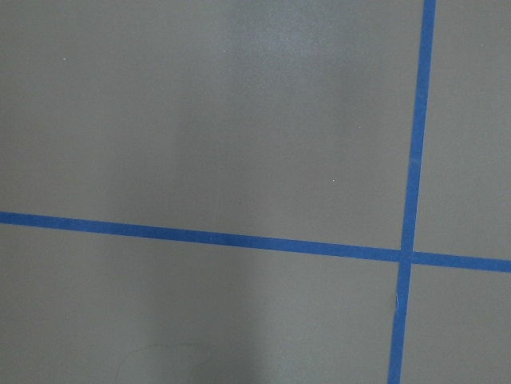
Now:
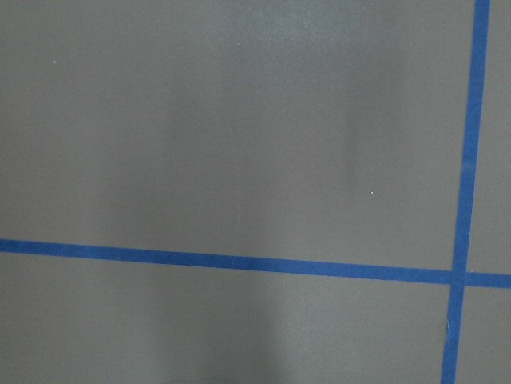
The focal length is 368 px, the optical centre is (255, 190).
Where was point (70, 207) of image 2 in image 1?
[69, 185]
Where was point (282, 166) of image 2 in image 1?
[257, 154]
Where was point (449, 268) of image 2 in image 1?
[399, 247]
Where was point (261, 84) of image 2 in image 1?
[242, 84]
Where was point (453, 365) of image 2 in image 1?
[402, 334]
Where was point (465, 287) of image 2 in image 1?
[412, 265]
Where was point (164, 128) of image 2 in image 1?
[157, 118]
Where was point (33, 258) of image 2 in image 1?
[31, 229]
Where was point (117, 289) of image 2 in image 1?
[107, 259]
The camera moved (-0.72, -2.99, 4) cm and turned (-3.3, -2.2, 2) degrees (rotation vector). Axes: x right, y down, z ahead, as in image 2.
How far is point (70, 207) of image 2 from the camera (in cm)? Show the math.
Same point in image 1: (69, 185)
Lens distortion: small
Corrected for the turn = (69, 185) rotated by (3.3, 2.2, -2) degrees = (86, 170)
Disparity in y = 170 − 207 = -37 px
Pixels from centre = 170 − 190 = -20 px
Depth = (focal length × move down − pixels from centre × move ahead) / disparity = (368 × (-2.99) − (-20) × 4) / (-37) = (-1100.32 − (-80)) / (-37) = -1020.32 / (-37) = 27.6 cm
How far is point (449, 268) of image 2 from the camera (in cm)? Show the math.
Same point in image 1: (399, 247)
Lens distortion: small
Corrected for the turn = (399, 247) rotated by (3.3, 2.2, -2) degrees = (416, 221)
Disparity in y = 221 − 268 = -47 px
Pixels from centre = 221 − 190 = 31 px
Depth = (focal length × move down − pixels from centre × move ahead) / disparity = (368 × (-2.99) − 31 × 4) / (-47) = (-1100.32 − 124) / (-47) = -1224.32 / (-47) = 26.0 cm
